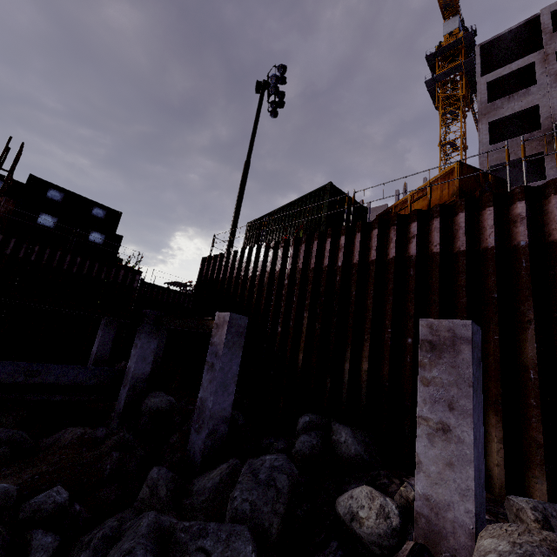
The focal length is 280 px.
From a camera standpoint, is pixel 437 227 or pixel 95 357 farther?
pixel 95 357

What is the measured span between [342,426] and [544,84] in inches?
1111

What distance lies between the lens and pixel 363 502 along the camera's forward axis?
3635mm

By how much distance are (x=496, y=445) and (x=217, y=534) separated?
15.4 feet

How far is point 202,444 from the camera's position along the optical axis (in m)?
6.21

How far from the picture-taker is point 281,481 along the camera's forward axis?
4.46 metres

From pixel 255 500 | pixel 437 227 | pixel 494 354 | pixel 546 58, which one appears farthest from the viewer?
pixel 546 58

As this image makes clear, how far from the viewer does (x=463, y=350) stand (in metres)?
3.44

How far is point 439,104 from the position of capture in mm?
37156

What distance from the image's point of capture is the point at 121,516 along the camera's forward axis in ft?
15.3

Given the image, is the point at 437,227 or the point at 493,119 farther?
the point at 493,119

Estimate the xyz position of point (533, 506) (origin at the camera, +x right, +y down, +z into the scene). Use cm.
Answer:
(268, 238, 292)

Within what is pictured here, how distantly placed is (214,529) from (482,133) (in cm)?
2883

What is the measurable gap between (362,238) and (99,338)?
1299 centimetres

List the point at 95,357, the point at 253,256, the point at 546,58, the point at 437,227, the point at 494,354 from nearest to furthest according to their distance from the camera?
the point at 494,354, the point at 437,227, the point at 253,256, the point at 95,357, the point at 546,58

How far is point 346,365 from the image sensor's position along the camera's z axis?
705cm

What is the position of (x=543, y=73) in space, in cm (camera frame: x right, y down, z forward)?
(1919, -1485, 2017)

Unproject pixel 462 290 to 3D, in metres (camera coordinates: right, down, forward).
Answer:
(3.81, 0.24, 5.77)

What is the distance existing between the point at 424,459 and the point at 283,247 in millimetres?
7541

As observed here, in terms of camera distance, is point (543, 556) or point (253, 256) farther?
point (253, 256)

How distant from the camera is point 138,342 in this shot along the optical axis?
10172 mm

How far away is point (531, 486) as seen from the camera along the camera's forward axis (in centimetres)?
441

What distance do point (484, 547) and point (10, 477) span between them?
9.34m
